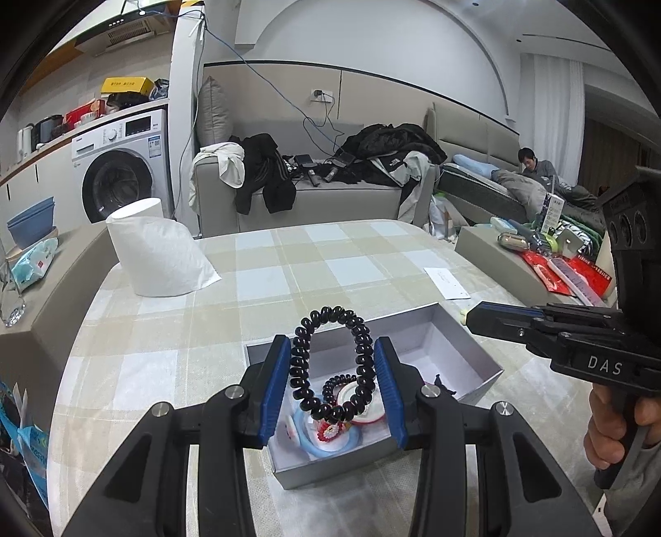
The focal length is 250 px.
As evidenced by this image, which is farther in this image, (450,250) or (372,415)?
(450,250)

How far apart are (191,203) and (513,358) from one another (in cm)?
127.5

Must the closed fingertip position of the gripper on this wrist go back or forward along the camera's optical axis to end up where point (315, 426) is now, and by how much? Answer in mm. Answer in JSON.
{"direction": "forward", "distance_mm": 39}

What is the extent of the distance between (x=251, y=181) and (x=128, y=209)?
2.870 ft

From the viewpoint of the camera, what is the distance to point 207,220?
105.1 cm

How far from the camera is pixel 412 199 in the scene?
4.408ft

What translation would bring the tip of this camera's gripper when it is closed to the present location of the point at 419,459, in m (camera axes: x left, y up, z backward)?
(-0.071, -0.106, -0.027)

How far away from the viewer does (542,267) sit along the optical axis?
338 millimetres

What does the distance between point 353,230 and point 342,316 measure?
1.355ft

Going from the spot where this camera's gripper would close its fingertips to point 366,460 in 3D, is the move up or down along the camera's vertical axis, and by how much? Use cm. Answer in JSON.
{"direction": "down", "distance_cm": 8.8}

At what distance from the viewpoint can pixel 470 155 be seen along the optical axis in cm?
196.8

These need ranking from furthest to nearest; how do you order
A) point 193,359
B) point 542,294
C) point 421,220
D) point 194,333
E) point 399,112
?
point 399,112 > point 421,220 > point 542,294 > point 194,333 > point 193,359

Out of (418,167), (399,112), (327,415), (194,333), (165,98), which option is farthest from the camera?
(399,112)

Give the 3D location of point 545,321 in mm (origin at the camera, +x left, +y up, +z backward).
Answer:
(-116, -21, -100)

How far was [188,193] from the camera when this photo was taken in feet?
3.65

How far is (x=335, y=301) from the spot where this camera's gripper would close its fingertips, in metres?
0.19

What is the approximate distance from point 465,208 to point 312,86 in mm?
1457

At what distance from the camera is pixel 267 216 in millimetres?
1124

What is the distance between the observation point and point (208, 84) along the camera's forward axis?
895mm

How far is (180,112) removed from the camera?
0.87 m

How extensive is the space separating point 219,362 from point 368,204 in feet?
3.93

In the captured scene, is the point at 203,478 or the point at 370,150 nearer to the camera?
the point at 203,478

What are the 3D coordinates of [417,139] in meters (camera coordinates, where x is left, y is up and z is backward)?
(-0.524, 0.863, -1.301)

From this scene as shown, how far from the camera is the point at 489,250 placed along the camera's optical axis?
1.362ft

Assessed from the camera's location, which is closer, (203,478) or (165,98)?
(203,478)

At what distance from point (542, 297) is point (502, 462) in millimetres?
399

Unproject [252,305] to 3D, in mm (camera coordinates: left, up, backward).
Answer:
(97, -29, -304)
